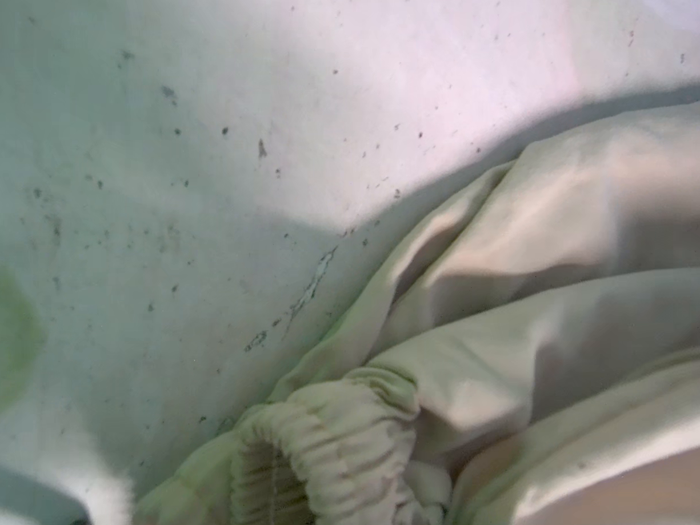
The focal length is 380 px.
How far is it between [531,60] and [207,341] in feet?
0.436

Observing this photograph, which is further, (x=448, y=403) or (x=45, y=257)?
(x=448, y=403)

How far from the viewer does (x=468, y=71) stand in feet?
0.429

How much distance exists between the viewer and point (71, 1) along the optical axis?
67 millimetres

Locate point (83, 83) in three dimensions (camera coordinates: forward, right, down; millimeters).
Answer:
(69, -51, -32)

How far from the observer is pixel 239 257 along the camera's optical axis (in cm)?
9.4

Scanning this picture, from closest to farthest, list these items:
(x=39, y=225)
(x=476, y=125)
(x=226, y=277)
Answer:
(x=39, y=225) → (x=226, y=277) → (x=476, y=125)

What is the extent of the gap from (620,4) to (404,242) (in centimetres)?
12.1

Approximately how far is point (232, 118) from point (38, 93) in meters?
0.038

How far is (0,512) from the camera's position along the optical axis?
0.066 m

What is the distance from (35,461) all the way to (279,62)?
0.101 m

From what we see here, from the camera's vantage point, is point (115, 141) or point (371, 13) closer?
point (115, 141)

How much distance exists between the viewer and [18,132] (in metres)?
0.063

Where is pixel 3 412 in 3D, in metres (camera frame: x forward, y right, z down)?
(0.065, -0.072, 0.029)

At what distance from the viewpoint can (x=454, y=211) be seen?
126mm

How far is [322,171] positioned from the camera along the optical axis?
0.105m

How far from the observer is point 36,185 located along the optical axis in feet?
0.216

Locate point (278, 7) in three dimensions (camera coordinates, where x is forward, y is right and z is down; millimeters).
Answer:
(91, -17, -53)

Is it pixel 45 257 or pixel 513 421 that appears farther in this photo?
pixel 513 421

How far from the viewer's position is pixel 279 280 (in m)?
0.102

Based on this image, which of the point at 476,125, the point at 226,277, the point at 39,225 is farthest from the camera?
the point at 476,125

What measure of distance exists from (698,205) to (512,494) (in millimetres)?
143

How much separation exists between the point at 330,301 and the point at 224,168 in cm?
4.6
